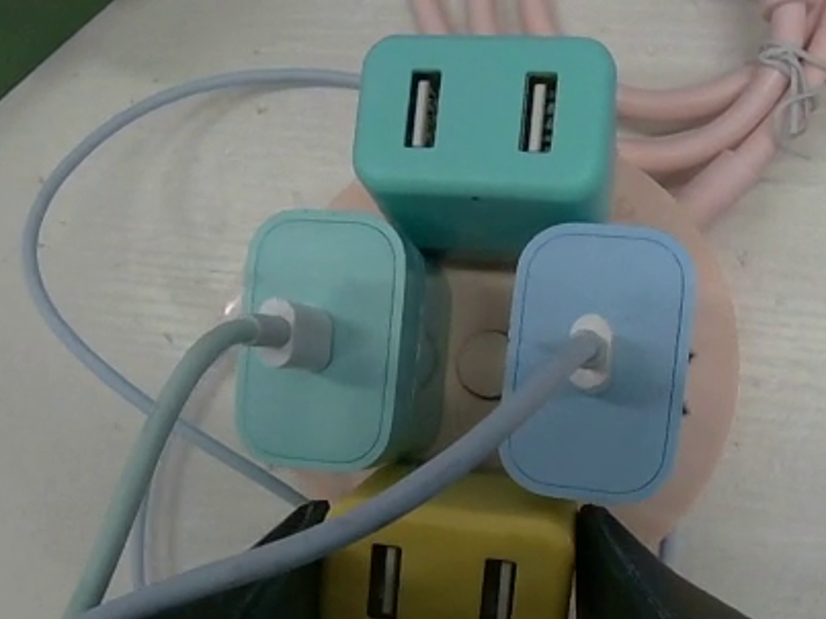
- Suppose the camera were aimed squarely at the yellow plug at column 466, row 583. Which way, left or right, should it pan to center the blue plug at column 597, row 447?
- Right
- To widen the gap between the blue plug at column 597, row 447 and the yellow plug at column 466, row 583, which way in the picture should the blue plug at column 597, row 447 be slid, left or right?
- Right
